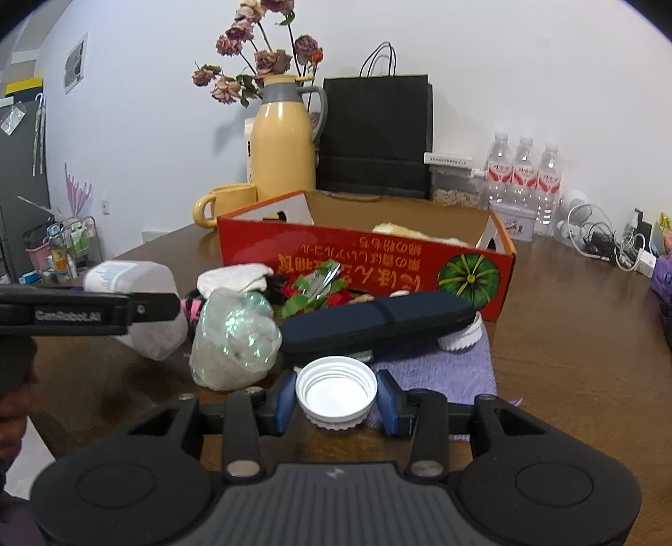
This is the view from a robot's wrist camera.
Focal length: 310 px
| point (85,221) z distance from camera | 52.3 inches |
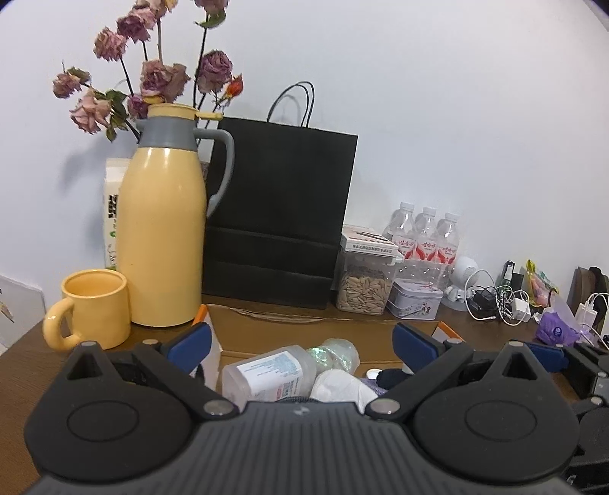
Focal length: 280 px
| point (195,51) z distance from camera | 18.8 inches |
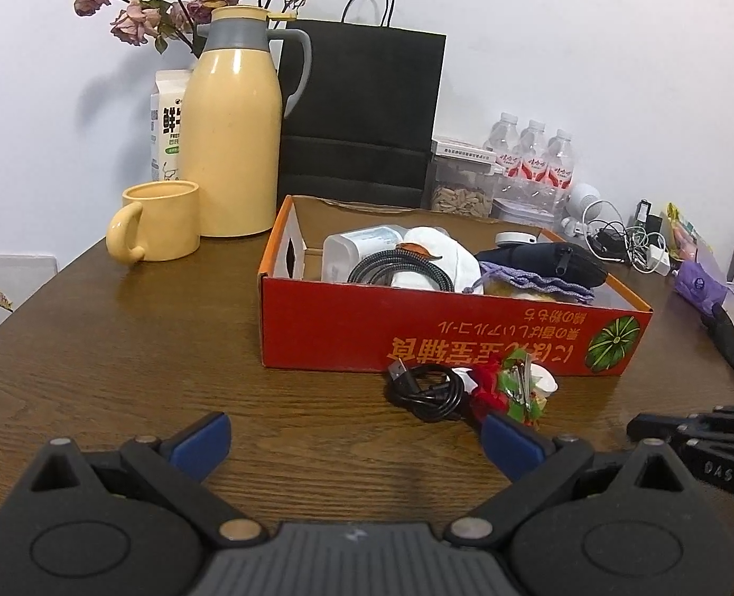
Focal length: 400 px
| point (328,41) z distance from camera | 20.2 inches |
